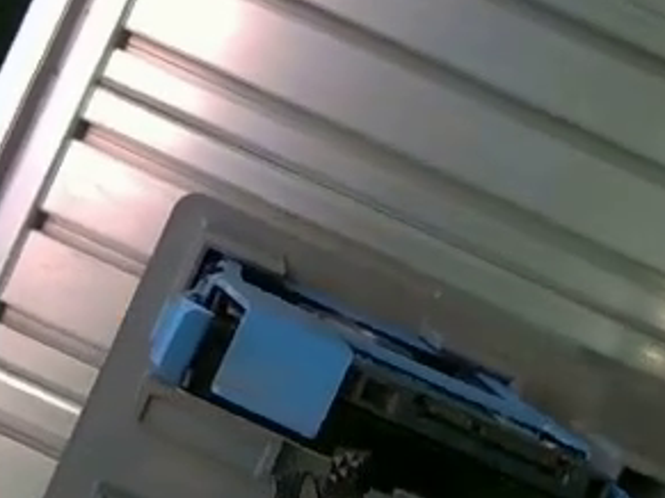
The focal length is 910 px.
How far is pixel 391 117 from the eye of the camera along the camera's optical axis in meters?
0.36

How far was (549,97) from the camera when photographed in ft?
1.20

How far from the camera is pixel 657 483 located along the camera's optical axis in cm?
34.0

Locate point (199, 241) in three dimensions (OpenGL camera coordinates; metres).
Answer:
(-0.050, 0.003, -0.340)

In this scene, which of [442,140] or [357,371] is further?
[442,140]

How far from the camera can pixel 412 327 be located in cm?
36.3

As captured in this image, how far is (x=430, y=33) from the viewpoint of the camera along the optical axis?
35.9 centimetres

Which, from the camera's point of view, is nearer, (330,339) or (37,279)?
(330,339)

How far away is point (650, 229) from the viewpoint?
0.37 meters

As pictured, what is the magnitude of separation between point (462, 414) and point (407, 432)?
0.54 inches

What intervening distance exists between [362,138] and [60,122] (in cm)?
12.0

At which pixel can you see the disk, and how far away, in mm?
[423,387], 219 mm

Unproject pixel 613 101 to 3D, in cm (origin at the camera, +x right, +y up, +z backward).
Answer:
(11.2, 6.0, -36.6)

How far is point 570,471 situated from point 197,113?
0.668 ft

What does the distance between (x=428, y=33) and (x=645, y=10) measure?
0.289 feet

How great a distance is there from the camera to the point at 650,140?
36.9 cm

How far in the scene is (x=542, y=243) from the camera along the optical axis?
36.9cm

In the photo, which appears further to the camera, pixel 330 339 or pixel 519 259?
pixel 519 259
